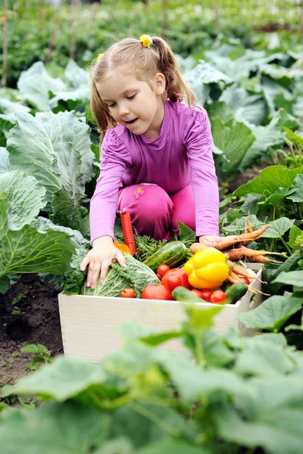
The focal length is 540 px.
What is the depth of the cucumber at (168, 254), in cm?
307.6
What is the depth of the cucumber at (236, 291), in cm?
253.7
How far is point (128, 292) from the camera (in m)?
2.74
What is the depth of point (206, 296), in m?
2.67
